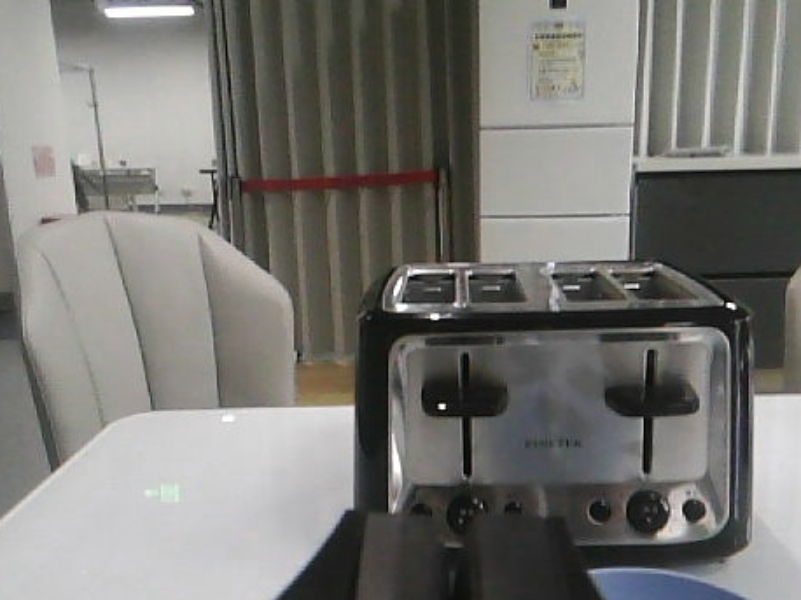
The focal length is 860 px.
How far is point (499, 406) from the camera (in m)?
0.53
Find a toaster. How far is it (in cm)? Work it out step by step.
Pixel: (578, 392)
Opposite edges: (355, 411), (751, 411)
Size in the image = 751 − 355 = 396 px
Physical size ≈ 25.0 cm
Depth = focal length × physical size ÷ size in the image = 860 × 25.0 ÷ 396 = 54.3 cm
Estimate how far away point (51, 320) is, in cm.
142.8
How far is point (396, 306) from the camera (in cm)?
55.6
